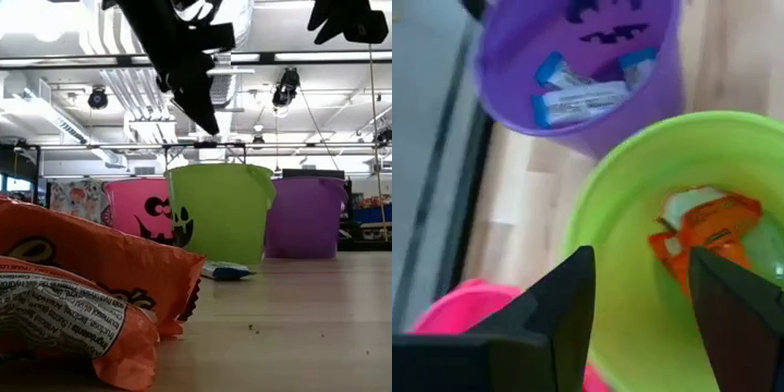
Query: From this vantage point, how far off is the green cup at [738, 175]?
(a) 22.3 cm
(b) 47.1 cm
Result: a
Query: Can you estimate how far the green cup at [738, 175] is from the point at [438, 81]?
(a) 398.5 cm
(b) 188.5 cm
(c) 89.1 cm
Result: b
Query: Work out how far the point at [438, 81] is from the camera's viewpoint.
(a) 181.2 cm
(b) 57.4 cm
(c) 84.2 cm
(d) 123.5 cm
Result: a
